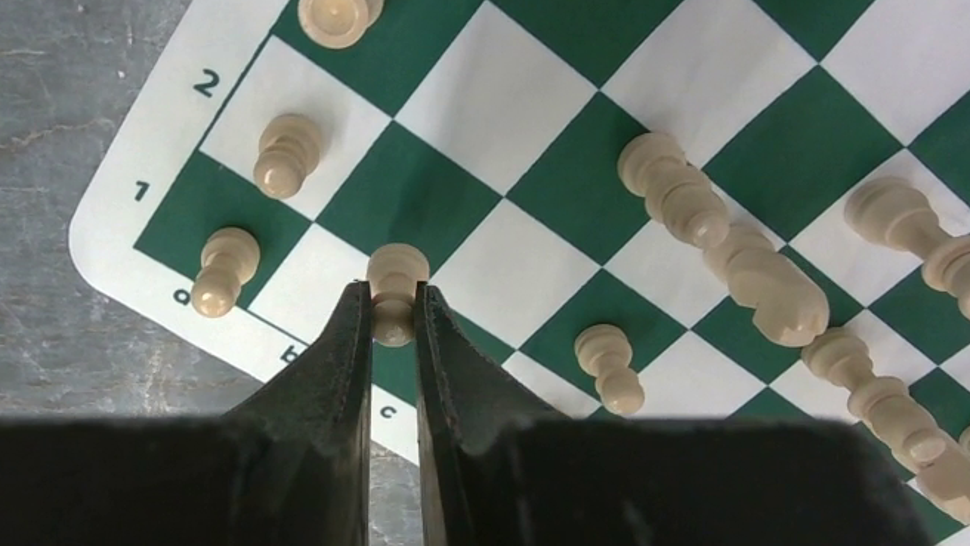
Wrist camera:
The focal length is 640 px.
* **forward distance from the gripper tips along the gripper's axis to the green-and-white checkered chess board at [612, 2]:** 0.05 metres
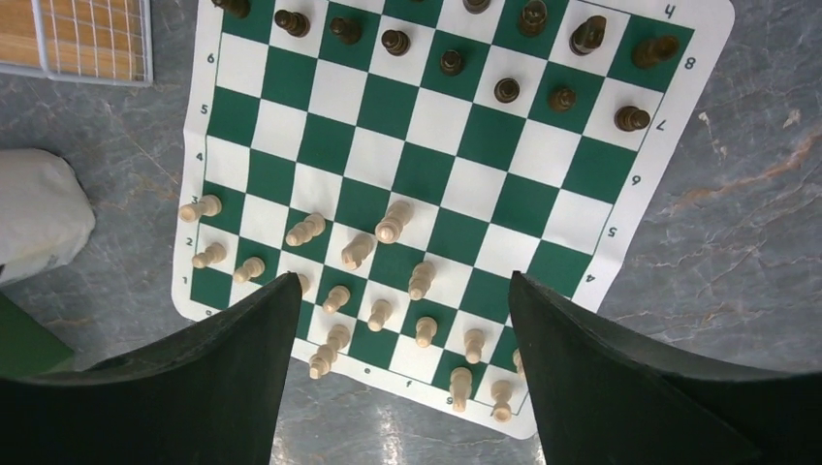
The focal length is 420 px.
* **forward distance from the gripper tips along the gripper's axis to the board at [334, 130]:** 0.17 metres
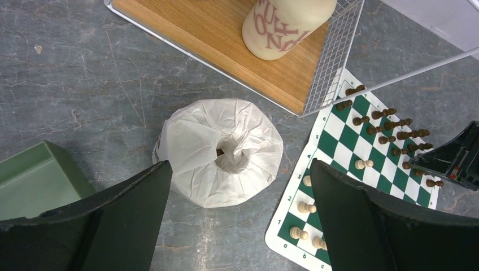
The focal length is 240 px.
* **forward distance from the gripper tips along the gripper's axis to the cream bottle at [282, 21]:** 0.20 metres
